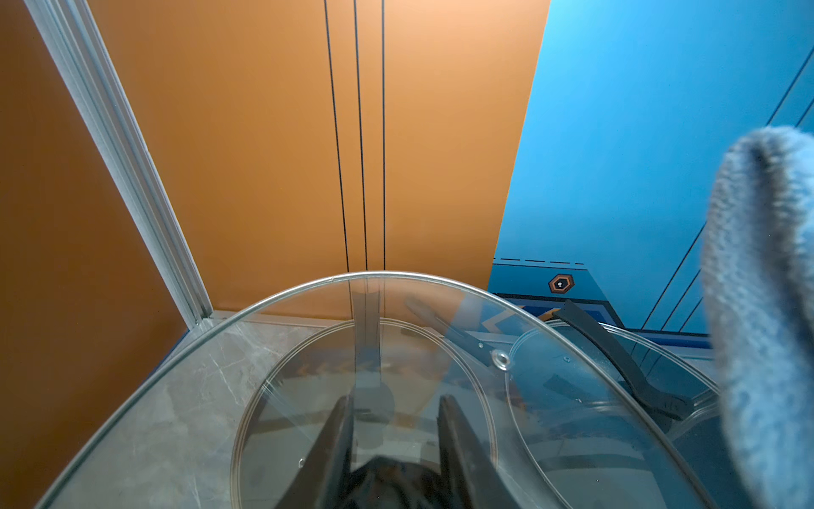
hand lateral shift for the dark knob seen at (383, 480): 4 mm to the left.
